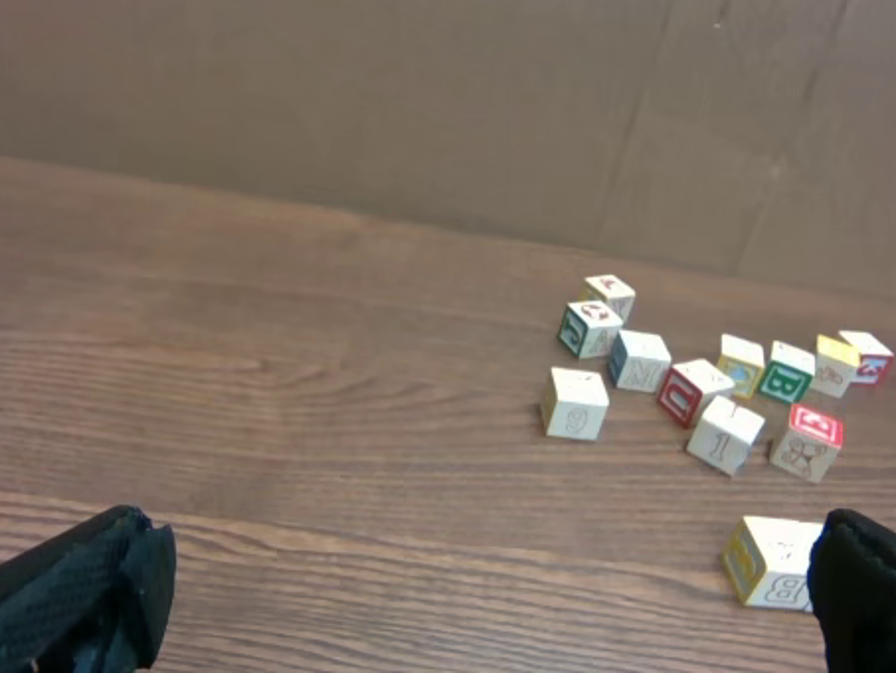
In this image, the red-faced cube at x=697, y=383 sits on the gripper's right.
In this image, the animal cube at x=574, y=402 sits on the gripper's right.
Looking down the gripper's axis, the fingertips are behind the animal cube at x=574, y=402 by twenty-three centimetres.
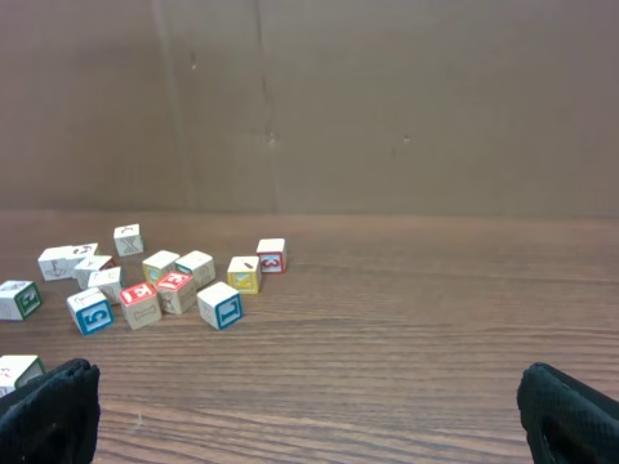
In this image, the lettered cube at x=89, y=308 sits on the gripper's left.
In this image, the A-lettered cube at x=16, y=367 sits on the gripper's left.
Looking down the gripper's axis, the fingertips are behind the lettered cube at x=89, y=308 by twenty-six centimetres.
